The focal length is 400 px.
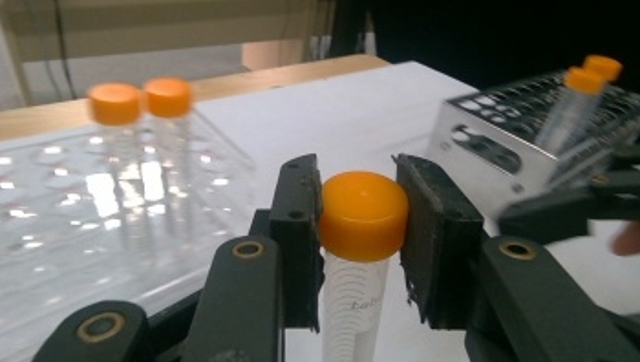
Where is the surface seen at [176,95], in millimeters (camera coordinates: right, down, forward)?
(-64, -38, 177)

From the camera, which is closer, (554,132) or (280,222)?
(280,222)

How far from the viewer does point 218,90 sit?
0.514 meters

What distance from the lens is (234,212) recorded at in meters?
0.242

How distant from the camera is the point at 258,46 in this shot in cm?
226.5

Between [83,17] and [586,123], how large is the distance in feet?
4.905

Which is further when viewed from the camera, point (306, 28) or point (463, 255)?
point (306, 28)

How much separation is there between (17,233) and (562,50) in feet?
3.778

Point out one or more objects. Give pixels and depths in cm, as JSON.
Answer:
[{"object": "cap", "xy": [364, 216], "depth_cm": 9.3}]

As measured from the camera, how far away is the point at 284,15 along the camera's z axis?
1.743 metres

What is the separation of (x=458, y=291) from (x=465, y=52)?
50.97 inches

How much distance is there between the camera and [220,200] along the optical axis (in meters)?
0.228

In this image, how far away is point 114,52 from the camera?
4.648 ft

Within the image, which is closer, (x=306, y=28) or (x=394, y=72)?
(x=394, y=72)

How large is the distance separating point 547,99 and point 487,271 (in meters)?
0.374

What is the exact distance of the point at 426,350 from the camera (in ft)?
0.741

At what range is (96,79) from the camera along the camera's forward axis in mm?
2011

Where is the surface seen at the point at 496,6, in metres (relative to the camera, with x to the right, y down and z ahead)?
(0.486, -0.481, 1.095)
